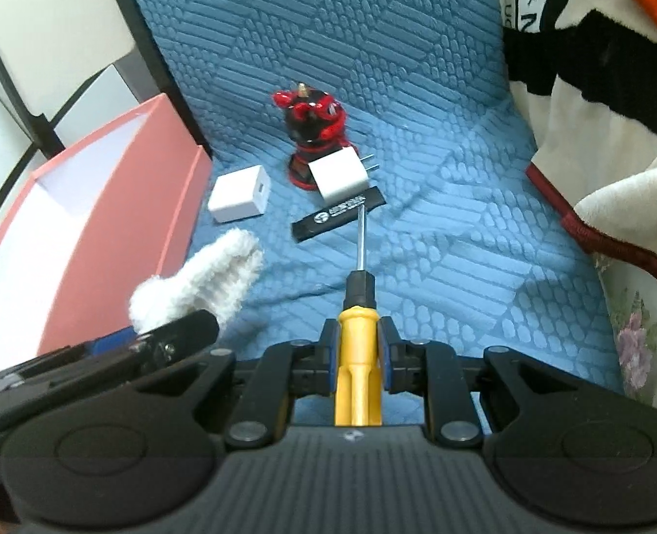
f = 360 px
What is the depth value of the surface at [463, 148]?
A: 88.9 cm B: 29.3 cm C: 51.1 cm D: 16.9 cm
B
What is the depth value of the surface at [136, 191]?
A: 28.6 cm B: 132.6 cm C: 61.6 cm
A
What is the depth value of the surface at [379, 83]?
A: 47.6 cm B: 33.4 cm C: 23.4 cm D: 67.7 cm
B
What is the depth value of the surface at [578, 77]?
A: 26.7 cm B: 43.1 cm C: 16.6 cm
C
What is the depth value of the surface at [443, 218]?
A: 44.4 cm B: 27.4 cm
B
